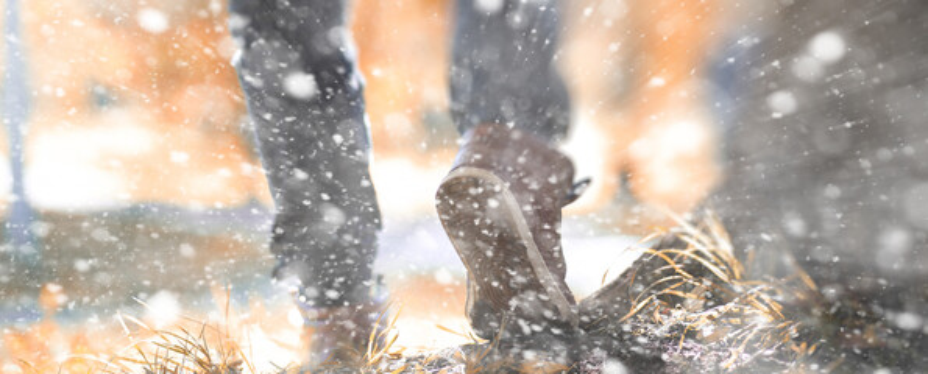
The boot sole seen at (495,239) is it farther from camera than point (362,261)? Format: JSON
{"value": false}
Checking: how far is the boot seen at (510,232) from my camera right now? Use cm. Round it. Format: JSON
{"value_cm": 77}
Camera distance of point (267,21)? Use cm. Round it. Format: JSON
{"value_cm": 90}
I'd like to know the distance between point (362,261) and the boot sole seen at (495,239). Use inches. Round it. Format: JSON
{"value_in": 13}
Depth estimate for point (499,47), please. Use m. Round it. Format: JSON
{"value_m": 0.86}
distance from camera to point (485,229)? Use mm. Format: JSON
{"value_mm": 776}
